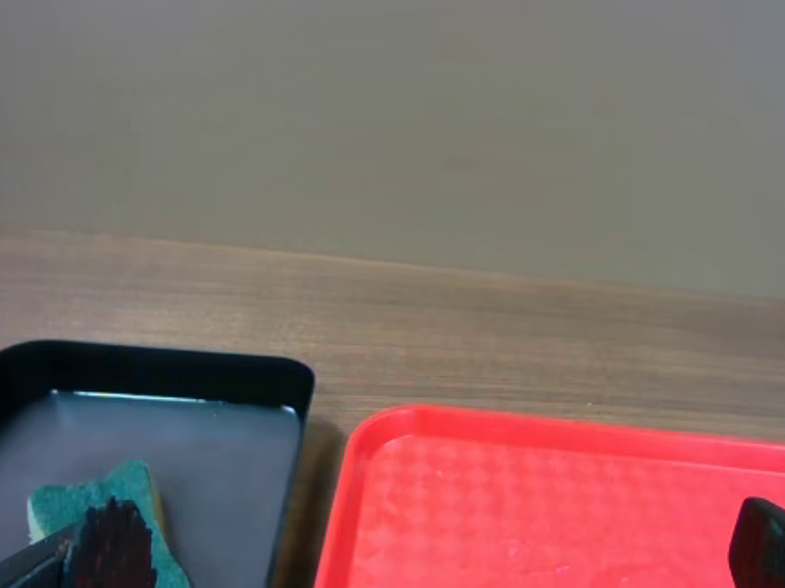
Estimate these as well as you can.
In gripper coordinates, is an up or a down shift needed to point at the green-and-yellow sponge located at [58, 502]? down
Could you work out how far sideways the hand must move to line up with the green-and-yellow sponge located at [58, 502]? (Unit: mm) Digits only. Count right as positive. -171
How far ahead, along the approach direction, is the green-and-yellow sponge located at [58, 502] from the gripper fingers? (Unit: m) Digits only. 0.127
